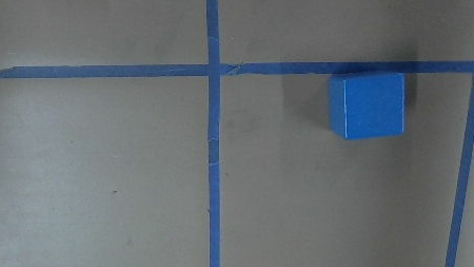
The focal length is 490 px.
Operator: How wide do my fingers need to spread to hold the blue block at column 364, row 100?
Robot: 2.5 inches
